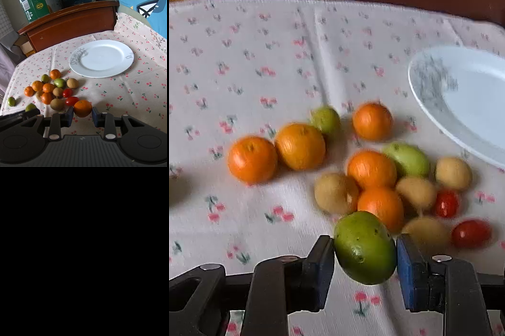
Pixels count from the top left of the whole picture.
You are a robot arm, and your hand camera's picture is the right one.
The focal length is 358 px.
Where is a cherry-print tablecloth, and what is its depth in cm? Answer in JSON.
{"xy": [200, 76], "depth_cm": 29.5}
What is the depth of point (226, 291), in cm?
8.9
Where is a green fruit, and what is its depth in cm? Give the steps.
Pixel: (364, 248)
Opposite edges: (352, 213), (378, 283)
Size in pixels = sqrt((378 - 352)^2 + (283 - 213)^2) = 75 px
Physical size: about 3.1 cm
Distance = focal length * physical size / size in pixels = 358 * 3.1 / 75 = 14.8 cm
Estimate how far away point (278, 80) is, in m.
0.31
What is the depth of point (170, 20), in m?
0.35
